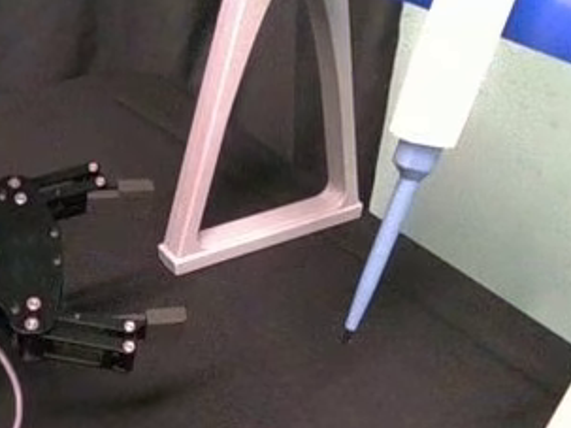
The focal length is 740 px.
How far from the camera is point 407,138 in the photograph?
0.326 meters

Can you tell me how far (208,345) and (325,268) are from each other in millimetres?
119

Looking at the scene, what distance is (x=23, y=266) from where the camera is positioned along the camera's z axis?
1.037 ft

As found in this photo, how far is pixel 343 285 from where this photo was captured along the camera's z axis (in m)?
0.517

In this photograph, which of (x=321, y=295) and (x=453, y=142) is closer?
(x=453, y=142)

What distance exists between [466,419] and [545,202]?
45.5cm

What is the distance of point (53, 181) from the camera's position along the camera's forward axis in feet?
1.174

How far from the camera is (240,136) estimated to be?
0.692 metres

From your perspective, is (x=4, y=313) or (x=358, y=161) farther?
(x=358, y=161)

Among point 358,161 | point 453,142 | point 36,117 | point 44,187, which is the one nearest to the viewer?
point 453,142

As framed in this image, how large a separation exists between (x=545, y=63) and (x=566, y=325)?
0.278m

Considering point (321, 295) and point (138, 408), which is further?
point (321, 295)

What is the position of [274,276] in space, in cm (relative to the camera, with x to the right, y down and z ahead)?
(-0.9, 4.4, 51.8)

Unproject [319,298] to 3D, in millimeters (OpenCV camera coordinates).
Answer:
(22, 58, 502)

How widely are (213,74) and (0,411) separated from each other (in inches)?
9.29

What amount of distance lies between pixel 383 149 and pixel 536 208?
0.626 ft

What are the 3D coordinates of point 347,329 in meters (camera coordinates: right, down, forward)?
(0.030, 0.058, 0.374)

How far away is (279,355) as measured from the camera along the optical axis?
45.1cm

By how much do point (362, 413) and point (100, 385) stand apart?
14.9cm

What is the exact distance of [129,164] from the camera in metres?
0.629

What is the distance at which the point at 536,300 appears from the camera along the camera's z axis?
0.863 meters

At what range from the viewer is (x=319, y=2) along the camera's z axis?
1.581 ft

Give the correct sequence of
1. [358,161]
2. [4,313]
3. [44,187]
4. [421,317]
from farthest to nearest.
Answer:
[358,161], [421,317], [44,187], [4,313]
